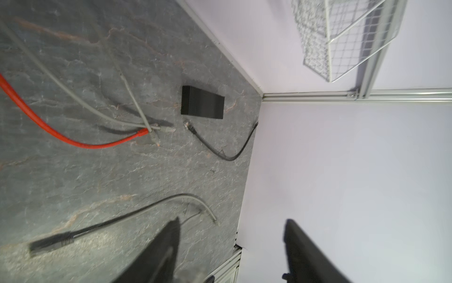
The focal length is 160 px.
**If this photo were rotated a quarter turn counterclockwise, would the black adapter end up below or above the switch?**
Below

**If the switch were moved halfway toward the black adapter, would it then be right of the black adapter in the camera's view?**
Yes

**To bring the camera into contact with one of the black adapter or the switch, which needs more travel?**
The switch

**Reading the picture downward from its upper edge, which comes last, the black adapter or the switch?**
The black adapter

